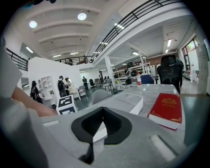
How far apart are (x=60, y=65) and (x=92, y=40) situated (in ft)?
13.390

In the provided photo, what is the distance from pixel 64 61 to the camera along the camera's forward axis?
4.253m

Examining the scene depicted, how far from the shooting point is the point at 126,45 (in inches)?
93.05

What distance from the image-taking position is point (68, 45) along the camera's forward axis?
462.9cm

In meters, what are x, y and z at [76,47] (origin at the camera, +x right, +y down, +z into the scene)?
(-3.944, -4.990, 5.641)

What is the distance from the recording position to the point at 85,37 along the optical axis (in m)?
4.482

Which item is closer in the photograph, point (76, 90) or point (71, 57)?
point (76, 90)

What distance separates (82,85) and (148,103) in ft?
11.602

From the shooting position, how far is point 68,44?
4.499 metres

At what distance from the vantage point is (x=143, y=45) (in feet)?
8.113

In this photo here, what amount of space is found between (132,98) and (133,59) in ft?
8.842

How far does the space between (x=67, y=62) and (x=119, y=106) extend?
613.6 cm

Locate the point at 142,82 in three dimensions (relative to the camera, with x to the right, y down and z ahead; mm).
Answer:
(1064, 0, 1188)

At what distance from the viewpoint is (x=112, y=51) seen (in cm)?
260.8

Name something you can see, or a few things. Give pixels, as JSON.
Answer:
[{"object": "black-railed mezzanine", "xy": [131, 21]}]

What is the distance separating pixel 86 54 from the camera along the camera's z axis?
6.828m

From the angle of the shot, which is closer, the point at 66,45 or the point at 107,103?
the point at 107,103

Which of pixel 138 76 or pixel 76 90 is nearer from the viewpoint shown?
pixel 138 76
